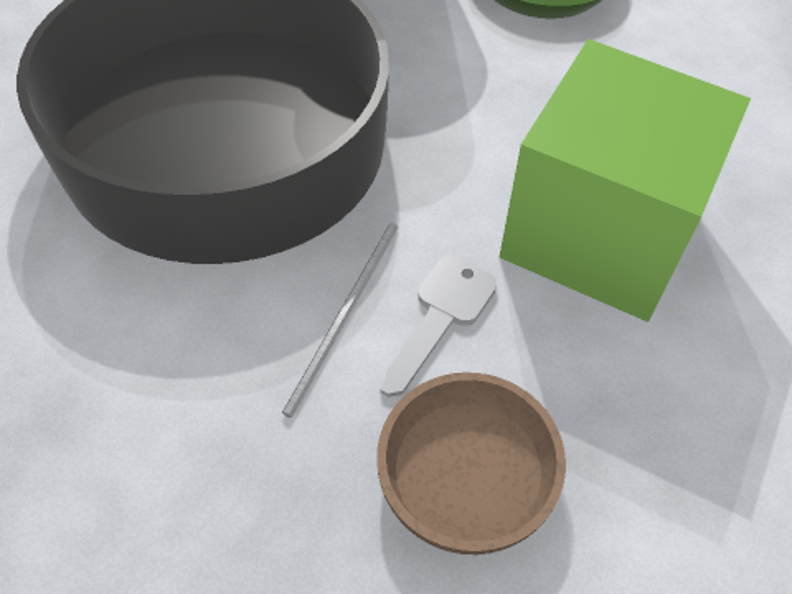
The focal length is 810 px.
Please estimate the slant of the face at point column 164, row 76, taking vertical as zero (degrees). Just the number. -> 90
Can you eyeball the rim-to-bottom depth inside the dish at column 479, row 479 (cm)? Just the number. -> 1
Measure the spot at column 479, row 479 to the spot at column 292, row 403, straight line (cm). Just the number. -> 6
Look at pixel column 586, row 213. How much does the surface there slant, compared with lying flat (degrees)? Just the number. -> 90
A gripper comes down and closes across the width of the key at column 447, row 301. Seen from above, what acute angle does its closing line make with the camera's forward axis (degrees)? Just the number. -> 58
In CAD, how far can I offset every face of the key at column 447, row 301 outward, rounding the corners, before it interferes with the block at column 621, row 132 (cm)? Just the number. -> 1
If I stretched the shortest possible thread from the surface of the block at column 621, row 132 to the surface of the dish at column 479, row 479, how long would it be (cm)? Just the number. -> 5
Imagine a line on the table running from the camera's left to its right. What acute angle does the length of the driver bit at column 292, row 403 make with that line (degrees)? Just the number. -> 66
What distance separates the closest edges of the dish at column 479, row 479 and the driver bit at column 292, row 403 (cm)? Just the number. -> 3
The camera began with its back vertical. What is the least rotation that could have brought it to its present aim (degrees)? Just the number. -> 56
